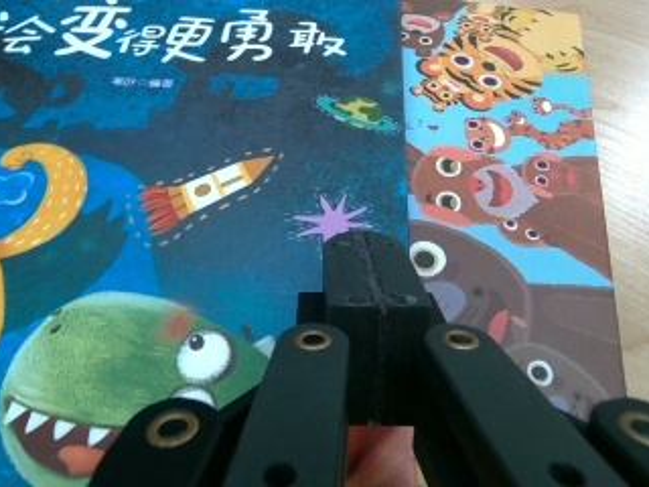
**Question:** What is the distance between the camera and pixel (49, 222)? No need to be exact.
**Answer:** 13 cm

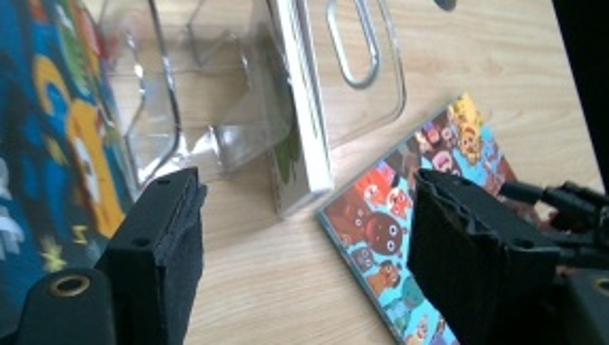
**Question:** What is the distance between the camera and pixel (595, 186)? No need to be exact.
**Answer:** 71 cm

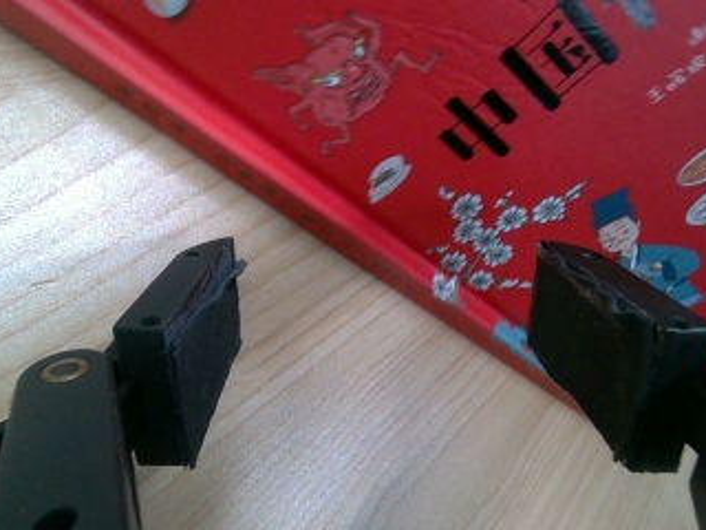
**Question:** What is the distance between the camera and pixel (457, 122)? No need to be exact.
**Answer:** 10 cm

